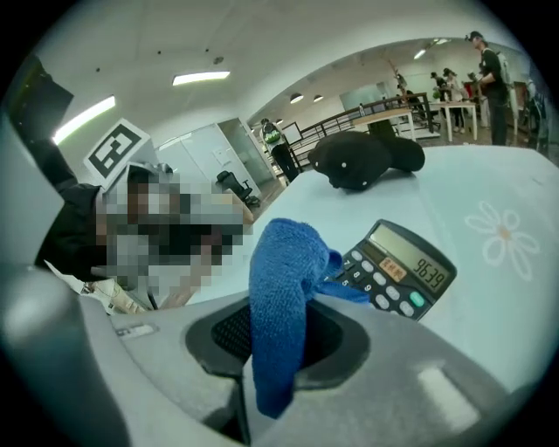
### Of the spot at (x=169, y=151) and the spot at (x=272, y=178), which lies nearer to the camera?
spot at (x=169, y=151)

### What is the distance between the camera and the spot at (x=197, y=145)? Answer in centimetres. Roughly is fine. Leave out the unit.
256

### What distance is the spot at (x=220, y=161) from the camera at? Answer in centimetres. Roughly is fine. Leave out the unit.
298

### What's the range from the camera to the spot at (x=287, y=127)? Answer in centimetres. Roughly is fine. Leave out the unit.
264

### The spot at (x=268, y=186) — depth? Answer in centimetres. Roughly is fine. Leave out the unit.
422

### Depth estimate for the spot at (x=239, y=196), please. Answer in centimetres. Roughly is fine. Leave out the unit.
296

